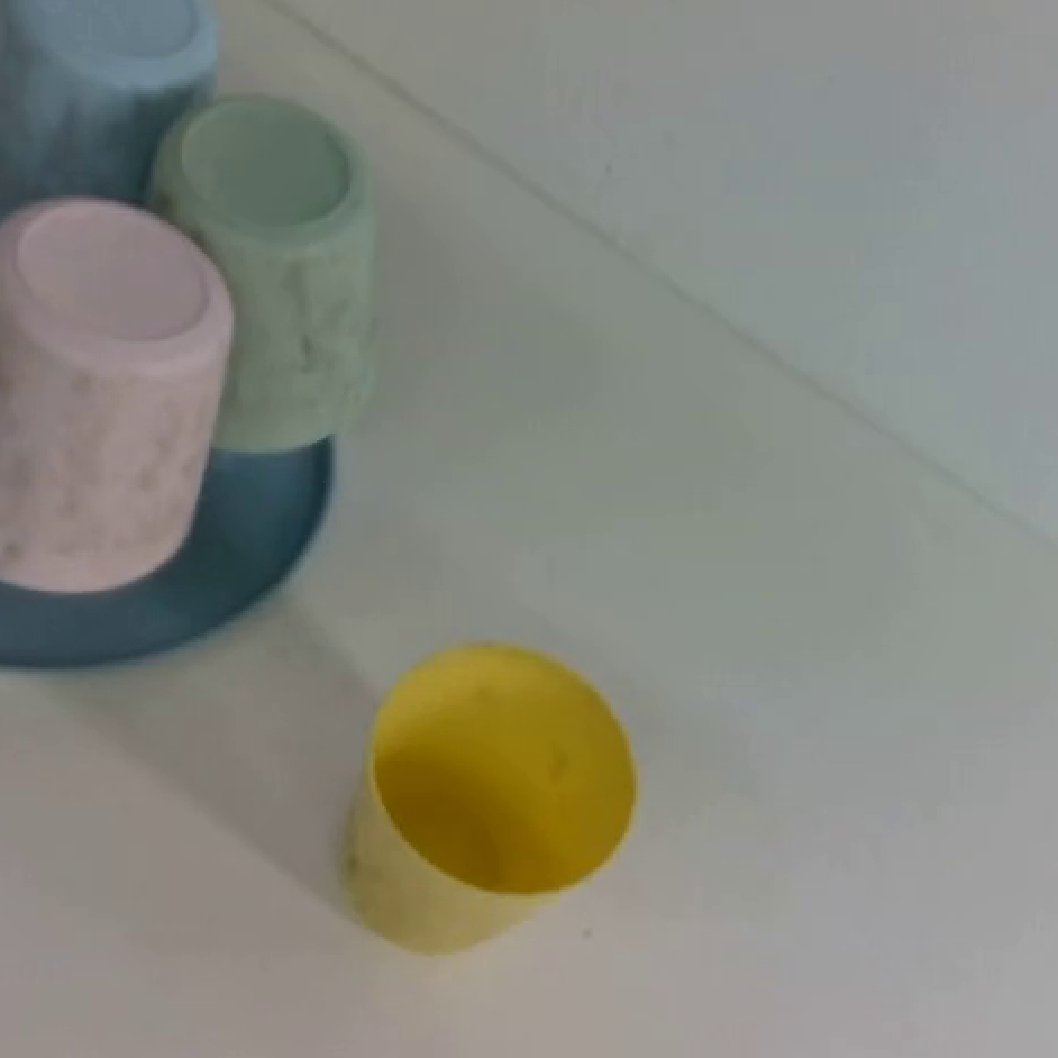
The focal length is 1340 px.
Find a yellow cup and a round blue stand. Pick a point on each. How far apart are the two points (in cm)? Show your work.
Yellow cup: at (497, 787), depth ≈ 44.3 cm
Round blue stand: at (263, 502), depth ≈ 48.1 cm
Offset in the image plane ≈ 12.9 cm
Depth offset = 48.1 - 44.3 = 3.8 cm
Straight-line distance = sqrt(offset in the image plane^2 + depth offset^2) = sqrt(12.9^2 + 3.8^2) = 13.4 cm
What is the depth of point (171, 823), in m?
0.41
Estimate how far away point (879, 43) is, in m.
0.52
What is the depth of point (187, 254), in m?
0.34
